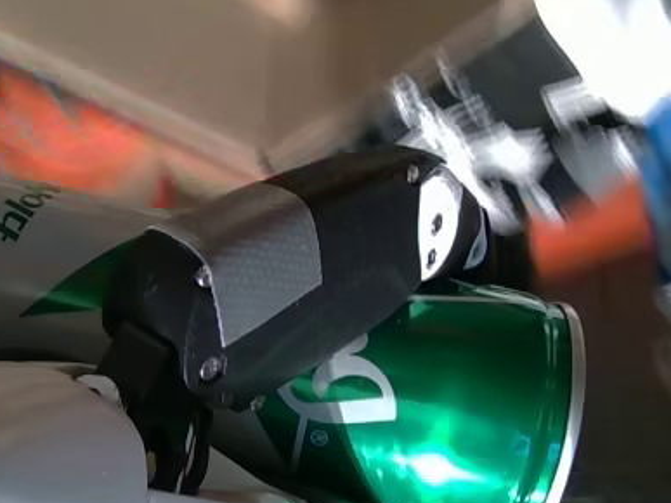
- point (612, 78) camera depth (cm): 23.7
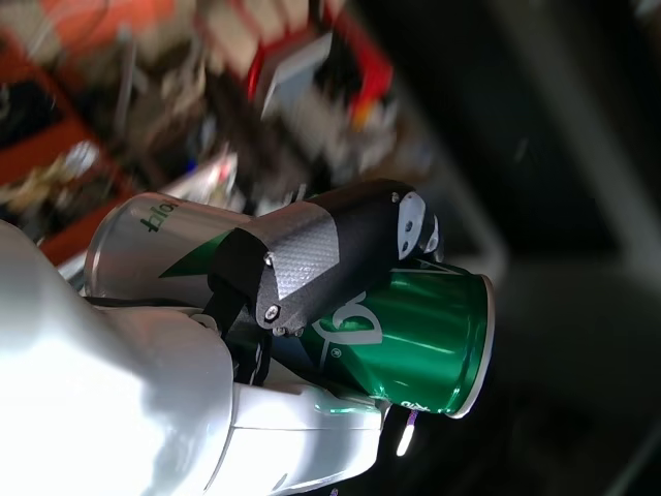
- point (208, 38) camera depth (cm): 214.5
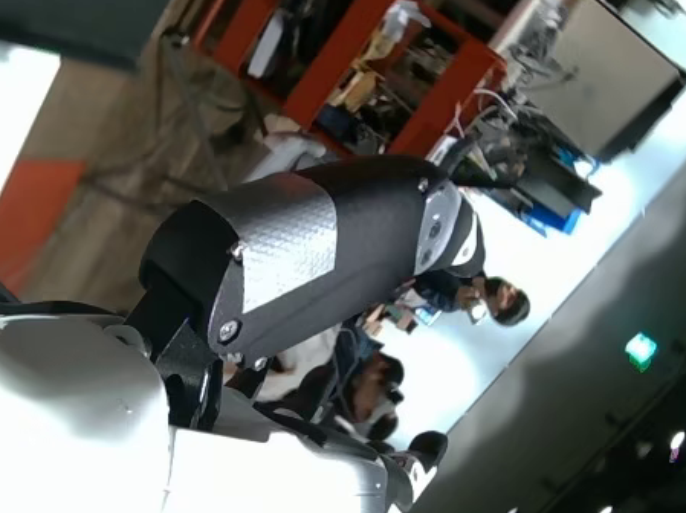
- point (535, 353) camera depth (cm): 511.7
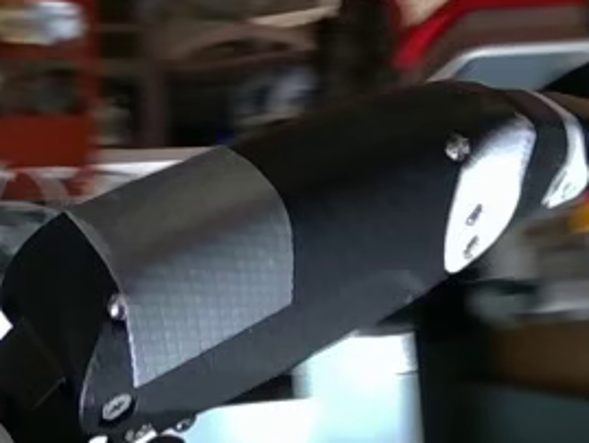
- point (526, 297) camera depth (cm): 431.0
